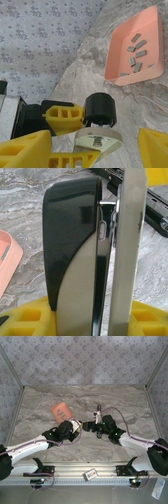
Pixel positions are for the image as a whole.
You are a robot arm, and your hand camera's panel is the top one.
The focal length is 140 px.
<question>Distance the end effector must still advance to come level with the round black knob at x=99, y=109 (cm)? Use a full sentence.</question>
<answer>The approach-axis offset between the TCP and the round black knob at x=99, y=109 is 2 centimeters.</answer>
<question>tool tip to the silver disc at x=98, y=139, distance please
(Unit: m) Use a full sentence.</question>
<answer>Measured at the fingertips, my distance to the silver disc at x=98, y=139 is 0.02 meters.</answer>
